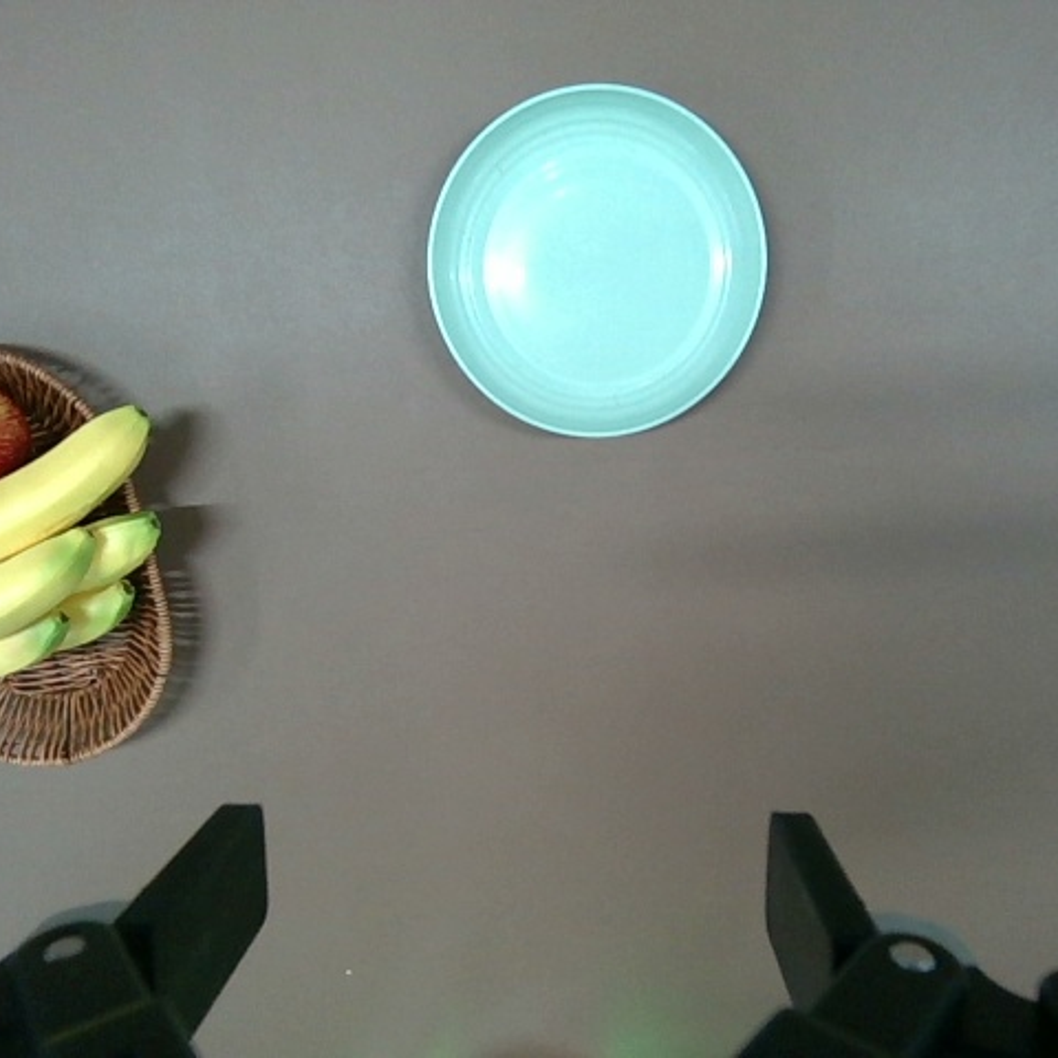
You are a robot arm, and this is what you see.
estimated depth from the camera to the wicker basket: 58.0 centimeters
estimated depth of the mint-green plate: 51.6 centimeters
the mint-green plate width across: 20.1 centimeters
